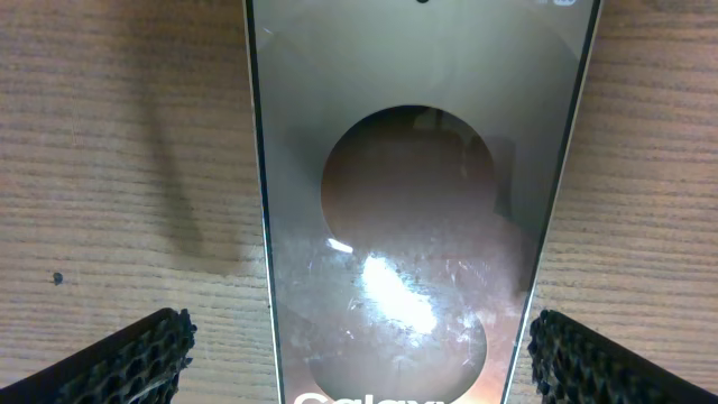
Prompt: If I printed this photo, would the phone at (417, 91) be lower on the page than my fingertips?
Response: No.

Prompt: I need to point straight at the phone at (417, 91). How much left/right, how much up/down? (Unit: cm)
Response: 1.4 cm right and 5.7 cm up.

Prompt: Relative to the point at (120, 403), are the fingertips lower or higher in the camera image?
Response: In the camera image, the fingertips appear higher than the point at (120, 403).

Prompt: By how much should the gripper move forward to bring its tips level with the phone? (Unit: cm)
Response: 2.0 cm from the fingertips.

